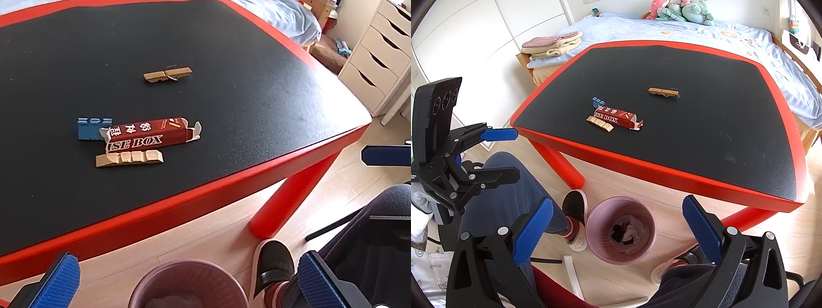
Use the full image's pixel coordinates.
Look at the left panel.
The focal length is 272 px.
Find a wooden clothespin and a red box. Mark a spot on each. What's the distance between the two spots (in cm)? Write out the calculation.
Wooden clothespin: at (167, 76), depth ~ 31.0 cm
Red box: at (148, 134), depth ~ 24.1 cm
Gap across the image ~ 8.6 cm
Depth gap = 31.0 - 24.1 = 6.9 cm
Straight-line distance = sqrt(gap across the image**2 + depth gap**2) = sqrt(8.6**2 + 6.9**2) = 11.0 cm
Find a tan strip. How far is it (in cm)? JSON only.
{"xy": [129, 159], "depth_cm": 23.3}
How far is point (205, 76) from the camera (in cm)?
33.8
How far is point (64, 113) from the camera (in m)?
0.256
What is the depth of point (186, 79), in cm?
32.5
